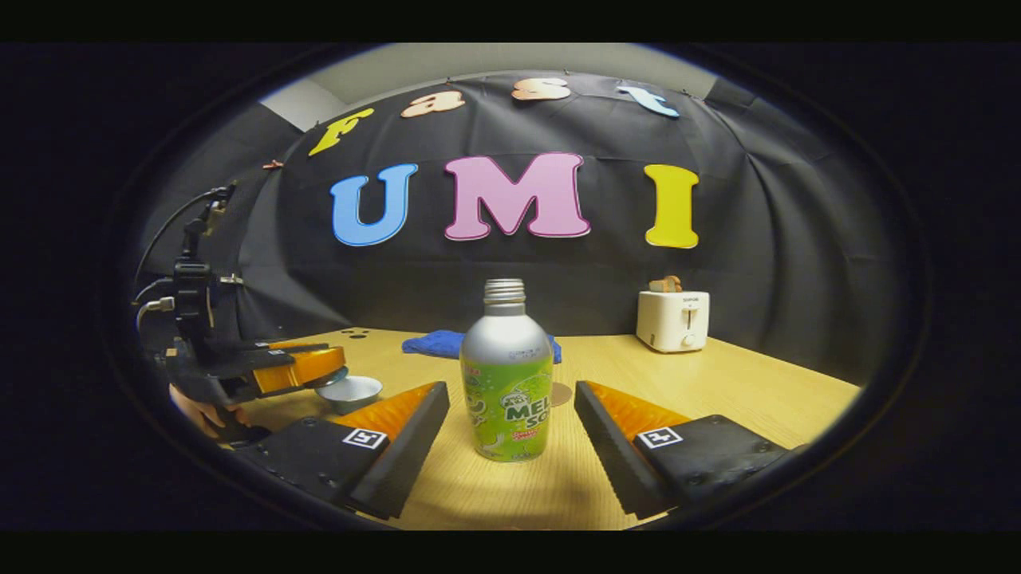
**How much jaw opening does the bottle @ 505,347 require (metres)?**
I'd say 0.068 m.

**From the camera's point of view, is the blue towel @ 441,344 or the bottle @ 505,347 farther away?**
The blue towel, it's more distant.

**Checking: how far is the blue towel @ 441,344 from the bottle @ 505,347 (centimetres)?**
That's roughly 42.3 cm.

